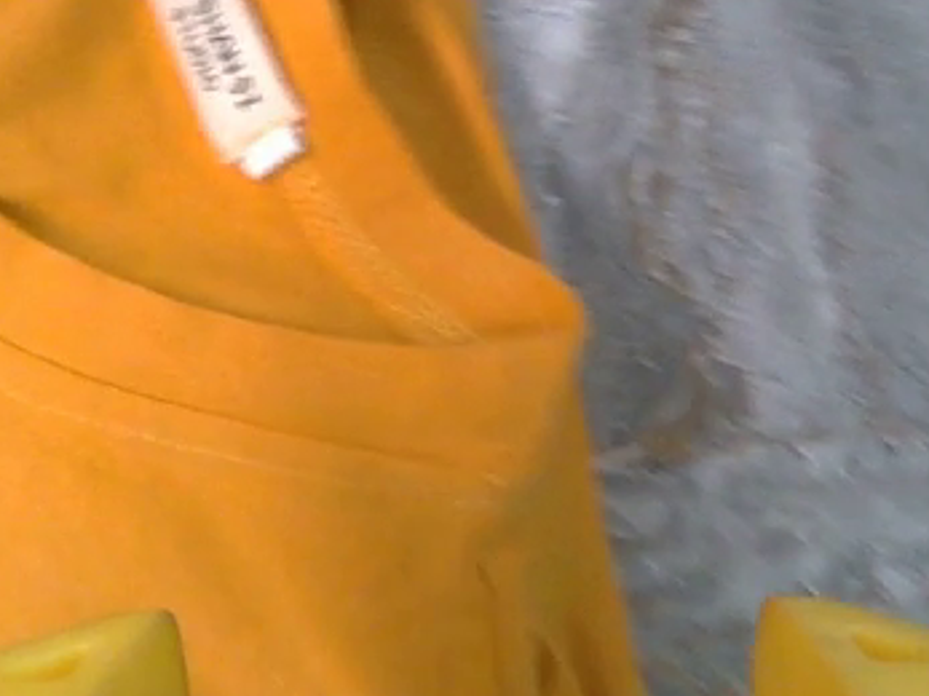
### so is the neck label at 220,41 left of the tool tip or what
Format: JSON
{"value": true}

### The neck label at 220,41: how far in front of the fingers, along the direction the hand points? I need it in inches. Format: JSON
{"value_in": 4.1}

